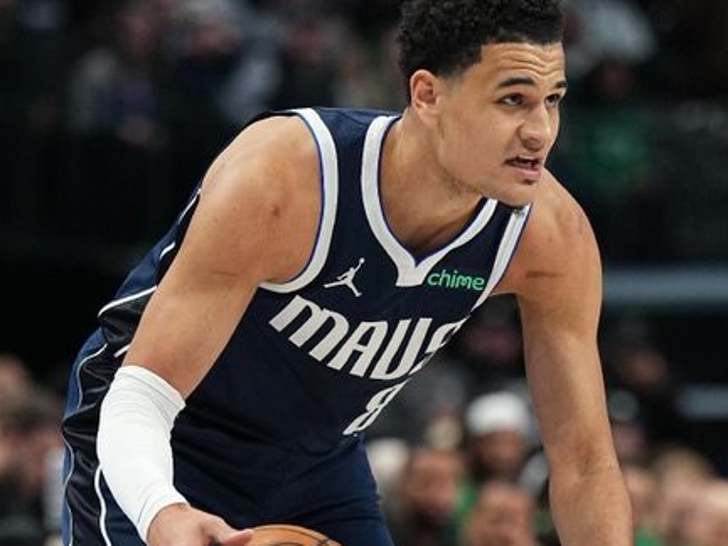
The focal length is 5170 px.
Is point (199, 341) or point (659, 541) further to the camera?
point (659, 541)

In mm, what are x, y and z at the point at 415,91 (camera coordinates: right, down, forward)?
(107, -377, 10774)

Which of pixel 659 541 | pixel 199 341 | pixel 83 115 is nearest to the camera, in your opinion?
pixel 199 341

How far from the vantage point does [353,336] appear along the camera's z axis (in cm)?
1087

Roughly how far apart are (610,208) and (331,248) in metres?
22.0

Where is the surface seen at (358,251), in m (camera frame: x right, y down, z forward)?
(-0.01, -0.04, 10.74)

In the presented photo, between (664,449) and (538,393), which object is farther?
(664,449)

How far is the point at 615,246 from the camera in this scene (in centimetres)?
3304

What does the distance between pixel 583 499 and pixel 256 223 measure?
1118mm

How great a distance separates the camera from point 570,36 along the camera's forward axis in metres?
34.5

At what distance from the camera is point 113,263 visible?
30271 mm

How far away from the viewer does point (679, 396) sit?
32.7 m

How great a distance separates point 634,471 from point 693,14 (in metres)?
11.6

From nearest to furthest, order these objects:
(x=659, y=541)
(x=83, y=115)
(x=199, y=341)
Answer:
(x=199, y=341)
(x=659, y=541)
(x=83, y=115)

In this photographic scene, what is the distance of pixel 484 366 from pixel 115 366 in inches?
723

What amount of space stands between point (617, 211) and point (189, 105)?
13.9 ft

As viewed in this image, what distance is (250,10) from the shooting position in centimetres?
3327

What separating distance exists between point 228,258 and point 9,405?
12.9 metres

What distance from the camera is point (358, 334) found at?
428 inches

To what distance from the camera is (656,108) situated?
3267 centimetres

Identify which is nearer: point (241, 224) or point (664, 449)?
point (241, 224)

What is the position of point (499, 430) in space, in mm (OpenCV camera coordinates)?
(601, 698, 22928)

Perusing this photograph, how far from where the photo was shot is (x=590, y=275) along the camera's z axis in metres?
11.3
